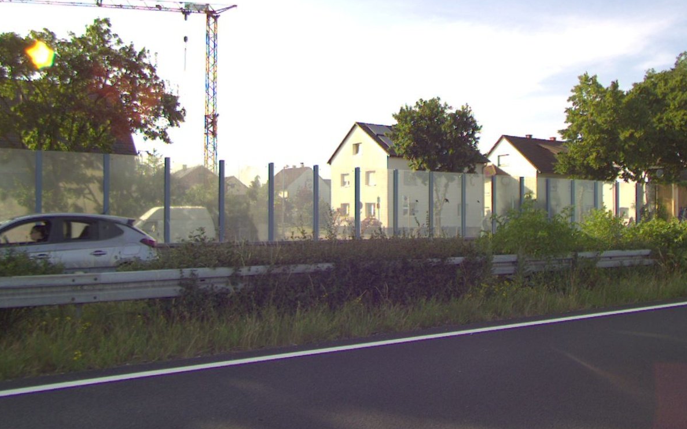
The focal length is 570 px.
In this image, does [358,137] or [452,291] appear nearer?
[452,291]

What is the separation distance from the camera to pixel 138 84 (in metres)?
22.0

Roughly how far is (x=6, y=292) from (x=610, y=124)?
121ft

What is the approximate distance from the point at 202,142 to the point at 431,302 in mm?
43287

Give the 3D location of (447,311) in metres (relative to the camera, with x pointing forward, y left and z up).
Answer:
(7.64, -1.38, -1.23)

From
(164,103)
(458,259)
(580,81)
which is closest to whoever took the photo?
(458,259)

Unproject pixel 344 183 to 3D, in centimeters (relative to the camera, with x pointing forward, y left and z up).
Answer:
(5453, 1, 285)

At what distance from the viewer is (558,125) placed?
37259mm

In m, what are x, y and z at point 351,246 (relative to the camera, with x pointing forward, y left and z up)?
(7.94, -0.10, -0.43)

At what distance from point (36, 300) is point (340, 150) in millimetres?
49535

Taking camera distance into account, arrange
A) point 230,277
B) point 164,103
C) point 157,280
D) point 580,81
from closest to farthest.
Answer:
point 157,280
point 230,277
point 164,103
point 580,81

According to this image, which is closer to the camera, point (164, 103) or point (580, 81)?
point (164, 103)

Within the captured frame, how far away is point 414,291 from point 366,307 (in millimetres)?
1057

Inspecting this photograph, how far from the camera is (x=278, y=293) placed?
7.22m

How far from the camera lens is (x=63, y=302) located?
6171 millimetres

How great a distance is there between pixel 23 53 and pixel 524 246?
16325 mm

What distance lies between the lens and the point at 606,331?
22.6 ft

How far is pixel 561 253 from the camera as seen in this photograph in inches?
400

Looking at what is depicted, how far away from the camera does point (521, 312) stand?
7.81 meters

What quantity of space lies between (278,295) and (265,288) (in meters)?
0.24

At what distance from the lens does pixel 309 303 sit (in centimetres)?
725

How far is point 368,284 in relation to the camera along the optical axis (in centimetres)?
787

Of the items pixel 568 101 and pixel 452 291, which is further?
pixel 568 101
